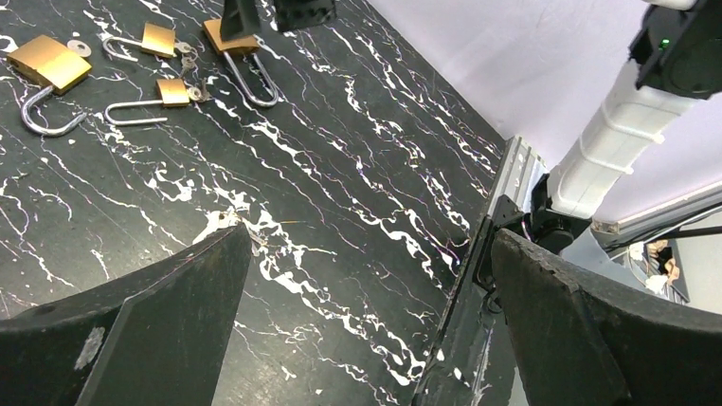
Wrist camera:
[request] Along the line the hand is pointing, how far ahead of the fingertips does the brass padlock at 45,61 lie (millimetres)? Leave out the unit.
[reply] 231
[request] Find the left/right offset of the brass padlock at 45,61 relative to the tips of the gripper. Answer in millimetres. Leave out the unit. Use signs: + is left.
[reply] +289
